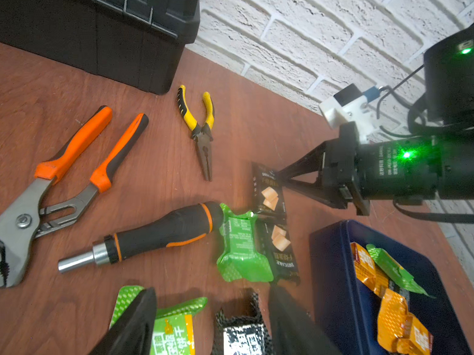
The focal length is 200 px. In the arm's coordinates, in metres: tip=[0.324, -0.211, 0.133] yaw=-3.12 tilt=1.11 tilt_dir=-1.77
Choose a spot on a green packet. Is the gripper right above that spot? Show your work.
Green packet: at (174, 331)
Where the gripper would land: (159, 309)
Gap right in the image ~ 0.010 m
Gap up in the image ~ -0.015 m
Image right, in the arm's axes = (cos(yaw), sin(yaw)) = (cos(-3.12), sin(-3.12)) = (-1.000, -0.022)
Image up, in the arm's axes = (-sin(yaw), cos(yaw)) = (0.022, -1.000)
Move = gap right * image right + gap up * image up = 0.010 * (-1.000, -0.022) + (-0.015) * (0.022, -1.000) = (-0.010, 0.015) m
Goal = tip + move = (0.324, -0.211) + (-0.010, 0.015) = (0.314, -0.196) m
Distance to move = sqrt((-0.010)**2 + 0.015**2) = 0.018 m
Lined up (within 0.02 m)? 0.018 < 0.02, so yes
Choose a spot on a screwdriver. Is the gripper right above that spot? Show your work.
Screwdriver: at (160, 234)
Where the gripper would land: (159, 309)
Gap right in the image ~ -0.014 m
Gap up in the image ~ 0.054 m
Image right, in the arm's axes = (cos(yaw), sin(yaw)) = (cos(-3.12), sin(-3.12)) = (-1.000, -0.022)
Image up, in the arm's axes = (-sin(yaw), cos(yaw)) = (0.022, -1.000)
Move = gap right * image right + gap up * image up = -0.014 * (-1.000, -0.022) + 0.054 * (0.022, -1.000) = (0.015, -0.054) m
Goal = tip + move = (0.324, -0.211) + (0.015, -0.054) = (0.339, -0.265) m
Distance to move = sqrt(0.015**2 + (-0.054)**2) = 0.056 m
Lined up (within 0.02 m)? 0.056 >= 0.02, so no
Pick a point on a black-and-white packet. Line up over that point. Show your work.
Black-and-white packet: at (243, 334)
Where the gripper would land: (159, 309)
Gap right in the image ~ 0.074 m
Gap up in the image ~ -0.018 m
Image right, in the arm's axes = (cos(yaw), sin(yaw)) = (cos(-3.12), sin(-3.12)) = (-1.000, -0.022)
Image up, in the arm's axes = (-sin(yaw), cos(yaw)) = (0.022, -1.000)
Move = gap right * image right + gap up * image up = 0.074 * (-1.000, -0.022) + (-0.018) * (0.022, -1.000) = (-0.074, 0.016) m
Goal = tip + move = (0.324, -0.211) + (-0.074, 0.016) = (0.250, -0.195) m
Distance to move = sqrt((-0.074)**2 + 0.016**2) = 0.076 m
Lined up before the move (within 0.02 m)? 0.076 >= 0.02, so no
